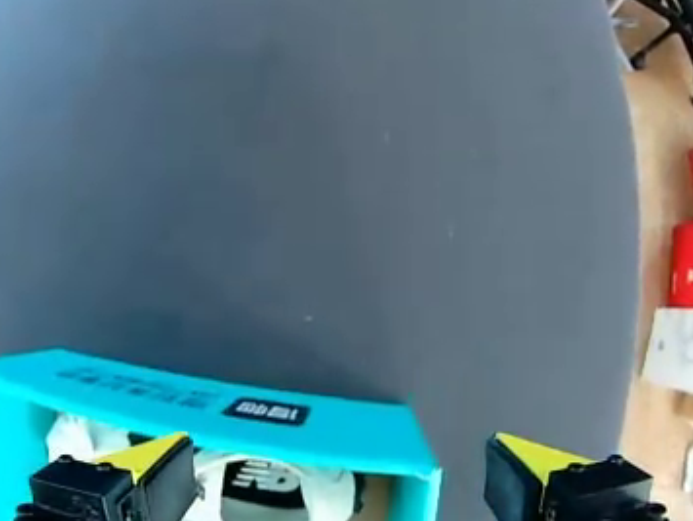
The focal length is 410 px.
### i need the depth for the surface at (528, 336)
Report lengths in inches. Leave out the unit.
13.5

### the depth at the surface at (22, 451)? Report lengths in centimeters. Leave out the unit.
27.9

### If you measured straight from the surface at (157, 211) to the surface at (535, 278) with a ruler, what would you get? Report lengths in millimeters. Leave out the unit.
358

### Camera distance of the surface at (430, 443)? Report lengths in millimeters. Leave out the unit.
335

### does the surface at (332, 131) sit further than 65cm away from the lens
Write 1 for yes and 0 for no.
0

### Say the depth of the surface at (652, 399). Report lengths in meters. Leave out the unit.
1.041

